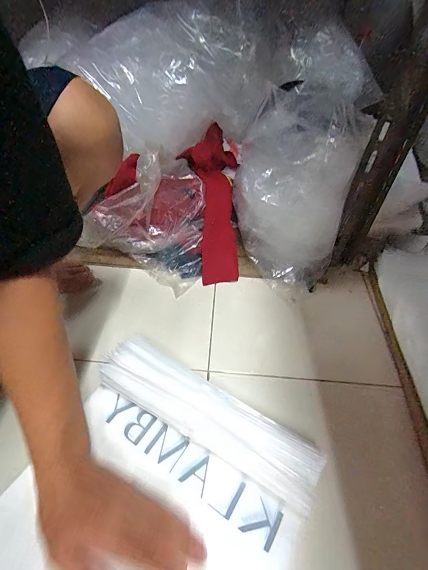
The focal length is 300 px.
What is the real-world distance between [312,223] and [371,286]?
0.660 ft

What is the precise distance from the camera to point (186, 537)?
0.928 feet

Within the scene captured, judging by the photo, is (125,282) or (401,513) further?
(125,282)

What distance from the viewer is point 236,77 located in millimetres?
632

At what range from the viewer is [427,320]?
0.50 m

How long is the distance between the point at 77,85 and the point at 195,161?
37.3 centimetres

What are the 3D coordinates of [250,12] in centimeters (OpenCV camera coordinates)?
(6.4, -48.8, 55.5)

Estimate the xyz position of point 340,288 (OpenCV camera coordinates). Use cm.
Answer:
(25.1, 0.8, 60.5)

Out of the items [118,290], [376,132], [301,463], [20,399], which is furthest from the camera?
[118,290]

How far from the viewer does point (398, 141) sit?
0.49 metres

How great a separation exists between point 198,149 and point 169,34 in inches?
7.93

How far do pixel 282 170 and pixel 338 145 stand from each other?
0.09 m

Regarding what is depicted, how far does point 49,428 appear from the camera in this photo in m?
0.29

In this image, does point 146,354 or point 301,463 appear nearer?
point 301,463

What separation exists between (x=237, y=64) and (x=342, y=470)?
0.72 metres

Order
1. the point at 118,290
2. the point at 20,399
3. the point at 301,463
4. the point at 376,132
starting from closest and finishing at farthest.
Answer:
1. the point at 20,399
2. the point at 301,463
3. the point at 376,132
4. the point at 118,290

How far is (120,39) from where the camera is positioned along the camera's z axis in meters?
0.58

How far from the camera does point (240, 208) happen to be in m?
0.59

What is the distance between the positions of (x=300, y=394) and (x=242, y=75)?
0.63 meters

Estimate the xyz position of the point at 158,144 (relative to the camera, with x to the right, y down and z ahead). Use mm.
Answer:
(-105, -265, 576)

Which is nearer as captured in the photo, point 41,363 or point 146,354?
point 41,363

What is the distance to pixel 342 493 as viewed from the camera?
1.236 ft

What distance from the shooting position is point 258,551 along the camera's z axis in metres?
0.31
